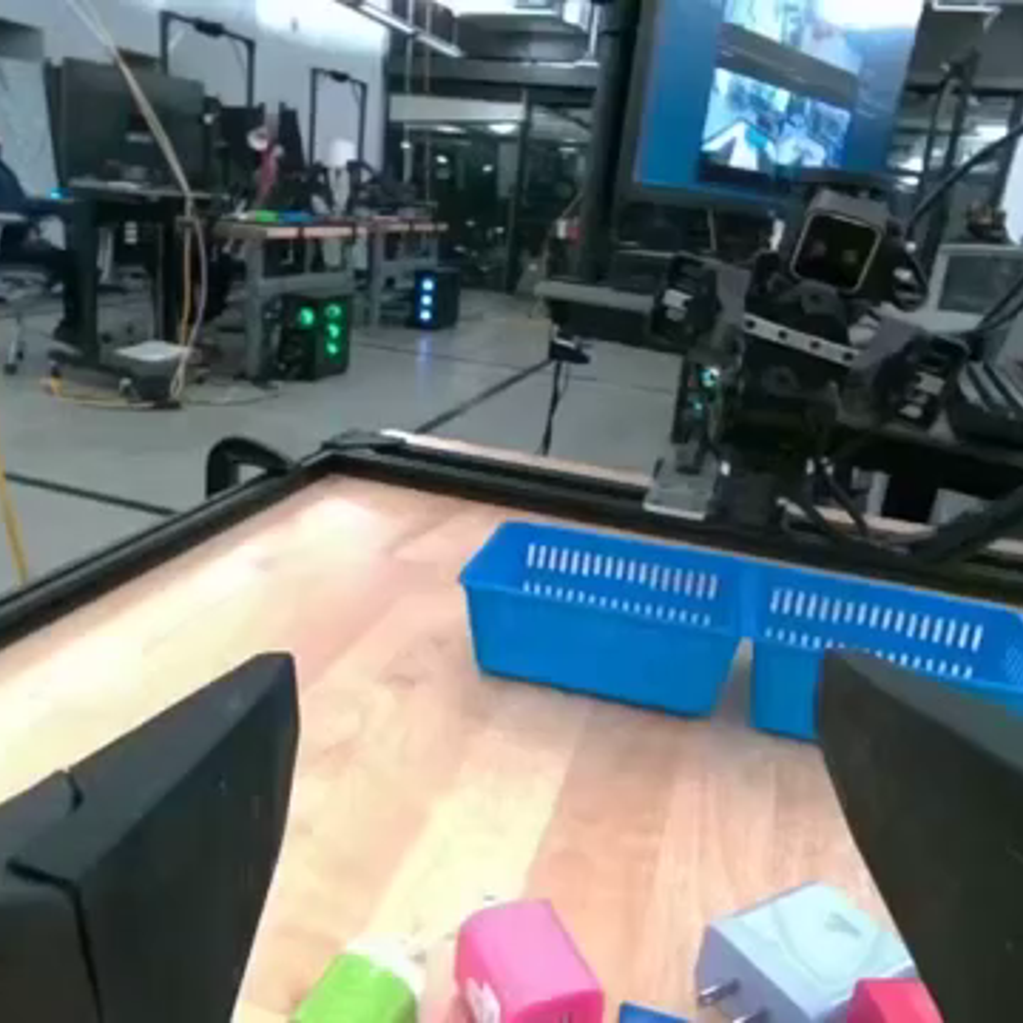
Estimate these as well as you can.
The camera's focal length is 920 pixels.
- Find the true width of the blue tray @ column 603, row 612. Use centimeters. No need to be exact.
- My estimate is 14cm.
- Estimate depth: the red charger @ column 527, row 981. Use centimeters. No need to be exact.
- The depth is 27cm.
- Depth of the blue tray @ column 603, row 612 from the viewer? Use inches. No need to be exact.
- That's 18in.
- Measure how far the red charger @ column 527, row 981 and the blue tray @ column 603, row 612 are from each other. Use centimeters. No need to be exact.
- Around 22cm.
